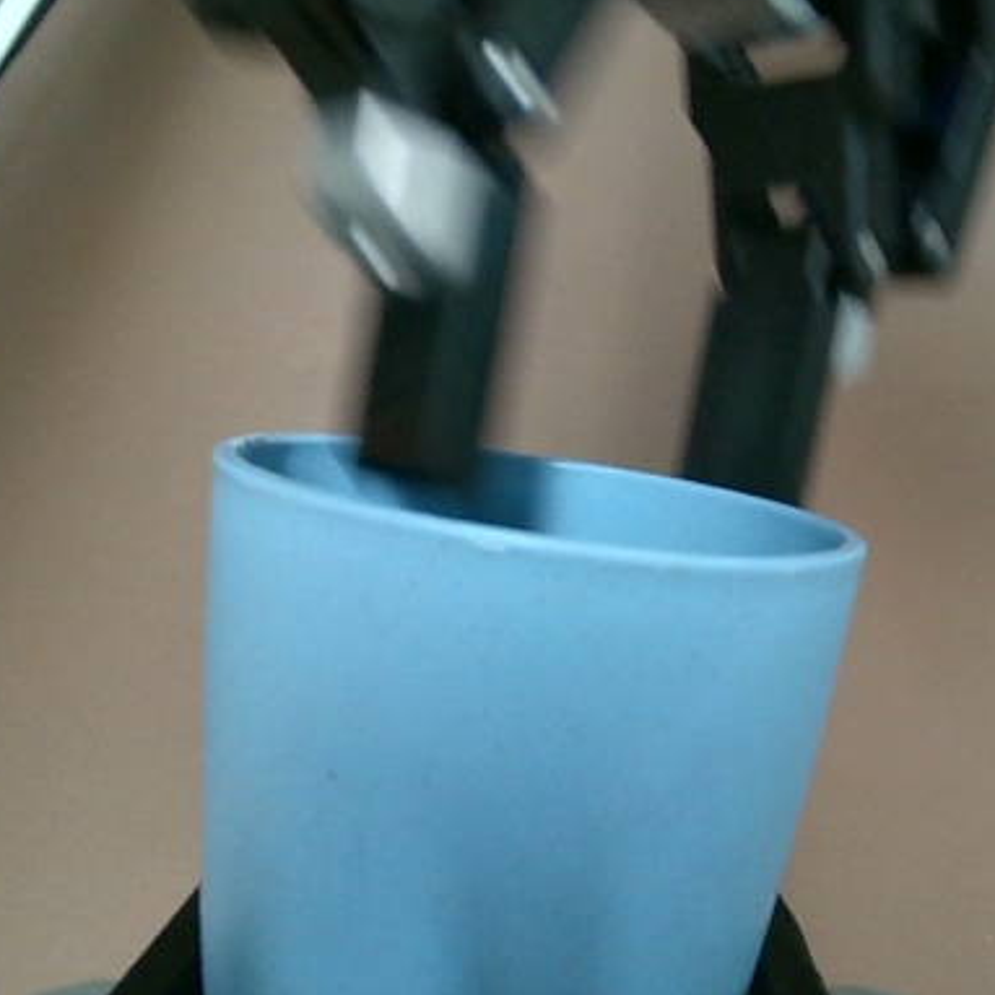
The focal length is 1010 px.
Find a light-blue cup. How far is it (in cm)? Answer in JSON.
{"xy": [513, 707], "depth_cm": 10.1}
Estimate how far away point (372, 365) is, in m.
0.140
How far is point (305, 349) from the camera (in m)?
0.579
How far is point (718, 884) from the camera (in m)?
0.115
